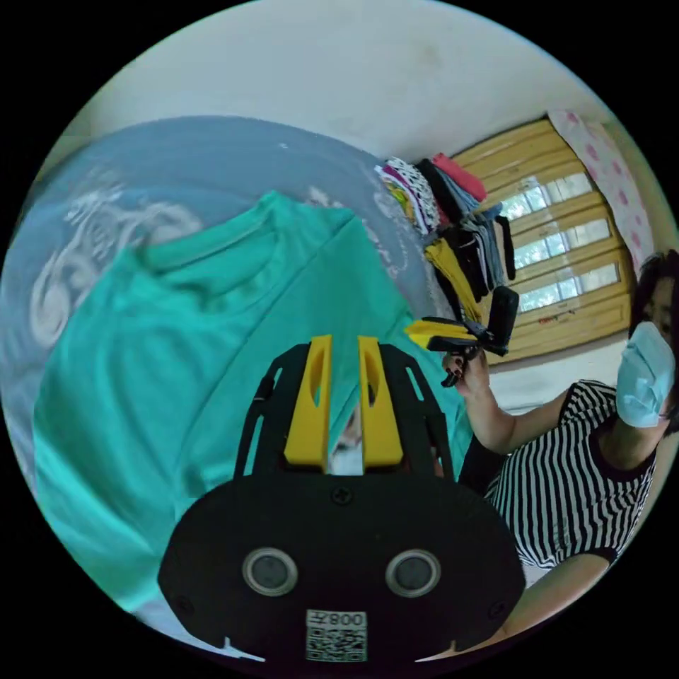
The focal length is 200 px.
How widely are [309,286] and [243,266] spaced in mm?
120

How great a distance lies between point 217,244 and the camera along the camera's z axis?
0.238m

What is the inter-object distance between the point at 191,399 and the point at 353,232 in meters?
0.474

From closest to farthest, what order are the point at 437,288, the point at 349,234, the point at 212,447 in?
the point at 212,447 → the point at 349,234 → the point at 437,288

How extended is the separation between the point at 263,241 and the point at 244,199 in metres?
0.113

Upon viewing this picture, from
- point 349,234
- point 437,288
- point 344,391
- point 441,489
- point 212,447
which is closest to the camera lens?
point 441,489

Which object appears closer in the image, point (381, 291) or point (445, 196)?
point (381, 291)

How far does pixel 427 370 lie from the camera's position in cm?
57.5

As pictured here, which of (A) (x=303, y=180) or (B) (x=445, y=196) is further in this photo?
(B) (x=445, y=196)

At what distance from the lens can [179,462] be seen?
17.3 centimetres

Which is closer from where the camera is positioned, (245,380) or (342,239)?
(245,380)

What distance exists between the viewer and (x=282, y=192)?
0.355m

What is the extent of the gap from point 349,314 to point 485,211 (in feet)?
6.829

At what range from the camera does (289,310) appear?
0.311m

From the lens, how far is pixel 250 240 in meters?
0.275

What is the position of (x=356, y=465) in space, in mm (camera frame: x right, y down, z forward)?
(26, 229, 344)

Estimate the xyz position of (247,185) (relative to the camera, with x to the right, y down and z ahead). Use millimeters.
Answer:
(-190, -318, 291)

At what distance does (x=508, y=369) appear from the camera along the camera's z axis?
6.427 feet

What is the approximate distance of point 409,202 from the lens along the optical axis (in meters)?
0.819

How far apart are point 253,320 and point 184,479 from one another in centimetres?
24.1

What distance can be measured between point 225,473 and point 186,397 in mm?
112

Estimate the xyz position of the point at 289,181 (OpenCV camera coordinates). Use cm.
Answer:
(-12.9, -39.9, 37.5)

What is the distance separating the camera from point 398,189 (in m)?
0.800
